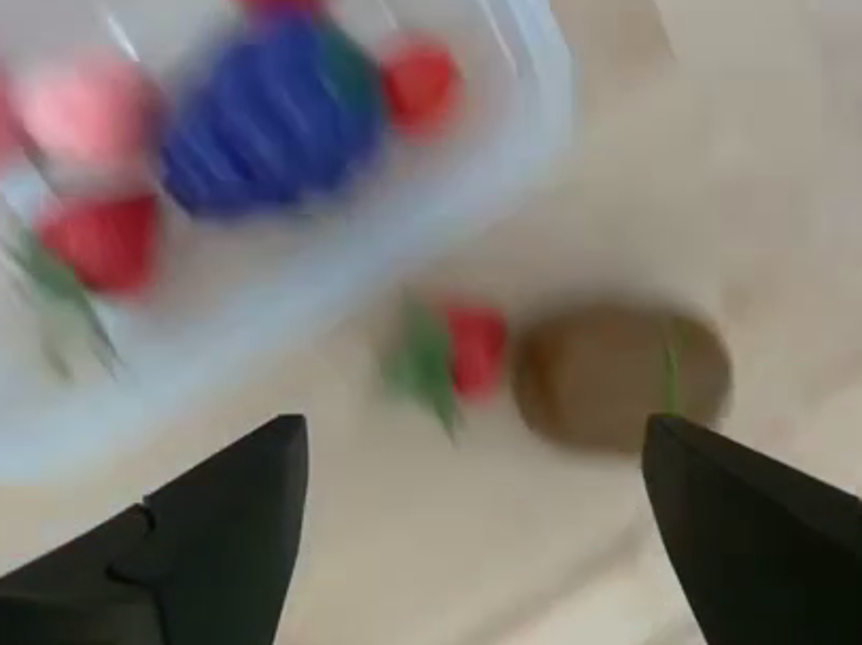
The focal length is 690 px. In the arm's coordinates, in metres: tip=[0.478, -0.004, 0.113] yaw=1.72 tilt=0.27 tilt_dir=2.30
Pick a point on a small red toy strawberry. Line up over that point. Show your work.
Small red toy strawberry: at (444, 365)
Spot straight below the gripper: (372, 322)
Error right in the picture ≈ 0.016 m
Error up in the picture ≈ -0.007 m
Picture right, in the arm's axes = (cos(yaw), sin(yaw)) = (cos(1.72), sin(1.72)) = (-0.149, 0.989)
Picture up, in the arm's axes = (-sin(yaw), cos(yaw)) = (-0.989, -0.149)
Move = error right × picture right + error up × picture up = 0.016 × (-0.149, 0.989) + (-0.007) × (-0.989, -0.149) = (0.005, 0.017) m
New position = tip + move = (0.478, -0.004) + (0.005, 0.017) = (0.483, 0.013) m
Distance to move = √(0.005² + 0.017²) = 0.018 m
Lined up already (within 0.02 m)? 0.018 < 0.02, so yes
